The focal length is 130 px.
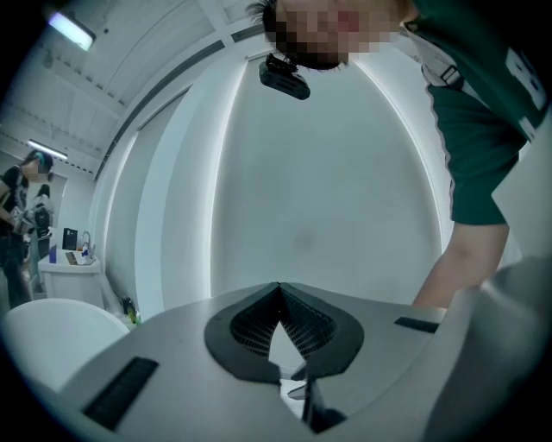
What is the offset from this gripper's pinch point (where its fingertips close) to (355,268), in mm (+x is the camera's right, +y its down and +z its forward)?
(201, 71, 189)

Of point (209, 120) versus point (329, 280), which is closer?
point (329, 280)

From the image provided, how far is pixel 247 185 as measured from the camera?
0.43 meters

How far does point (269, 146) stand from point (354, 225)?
38.7 cm

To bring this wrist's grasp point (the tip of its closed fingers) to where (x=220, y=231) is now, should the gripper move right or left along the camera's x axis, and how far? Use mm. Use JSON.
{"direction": "left", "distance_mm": 203}

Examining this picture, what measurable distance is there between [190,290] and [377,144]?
2.550 feet

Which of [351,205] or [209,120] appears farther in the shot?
[209,120]

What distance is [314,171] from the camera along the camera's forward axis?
374 millimetres

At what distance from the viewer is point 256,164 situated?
43.9 cm

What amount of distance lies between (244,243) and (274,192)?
7.34 inches

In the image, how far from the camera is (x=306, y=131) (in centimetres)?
40.7

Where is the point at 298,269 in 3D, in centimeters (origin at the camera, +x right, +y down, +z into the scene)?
(6.3, 13.6, 34.3)

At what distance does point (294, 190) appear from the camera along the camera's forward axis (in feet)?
1.25

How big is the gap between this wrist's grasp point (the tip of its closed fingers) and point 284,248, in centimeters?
25.6

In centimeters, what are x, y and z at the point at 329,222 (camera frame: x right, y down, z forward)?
(14.5, 0.5, 34.0)

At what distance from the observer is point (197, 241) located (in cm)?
40.4

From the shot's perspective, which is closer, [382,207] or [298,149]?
[382,207]

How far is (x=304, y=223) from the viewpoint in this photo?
14.14 inches

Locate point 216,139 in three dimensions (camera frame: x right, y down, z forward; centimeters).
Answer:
(-26.2, -36.1, 49.6)

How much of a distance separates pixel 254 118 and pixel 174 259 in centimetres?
62.8

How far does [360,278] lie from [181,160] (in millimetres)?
631

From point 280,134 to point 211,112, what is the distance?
34.4cm

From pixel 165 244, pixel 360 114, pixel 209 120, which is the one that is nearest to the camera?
pixel 165 244

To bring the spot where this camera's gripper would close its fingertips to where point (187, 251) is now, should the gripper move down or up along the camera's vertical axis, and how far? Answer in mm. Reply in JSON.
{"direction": "down", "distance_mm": 46}

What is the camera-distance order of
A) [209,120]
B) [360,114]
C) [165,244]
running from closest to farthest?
1. [165,244]
2. [360,114]
3. [209,120]

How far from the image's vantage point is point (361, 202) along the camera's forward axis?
1.053ft

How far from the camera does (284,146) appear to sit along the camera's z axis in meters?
0.42
